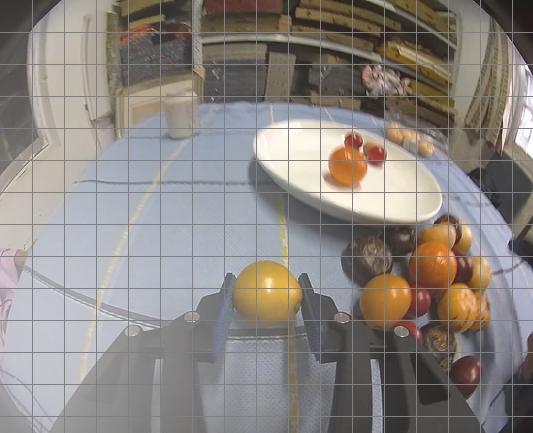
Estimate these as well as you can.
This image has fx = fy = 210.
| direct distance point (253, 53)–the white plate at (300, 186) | 49.7 in |
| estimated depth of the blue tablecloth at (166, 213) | 7.7 in |
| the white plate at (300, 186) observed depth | 6.6 in |
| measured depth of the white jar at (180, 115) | 11.8 in |
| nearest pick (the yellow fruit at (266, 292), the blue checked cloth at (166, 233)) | the yellow fruit |
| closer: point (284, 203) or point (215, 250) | point (215, 250) |
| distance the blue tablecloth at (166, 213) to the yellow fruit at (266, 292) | 6.0 in |
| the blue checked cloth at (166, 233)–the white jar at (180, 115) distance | 9.6 in |
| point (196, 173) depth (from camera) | 9.7 in |
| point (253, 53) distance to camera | 35.7 in |
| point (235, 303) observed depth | 4.1 in |
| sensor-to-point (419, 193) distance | 8.7 in |
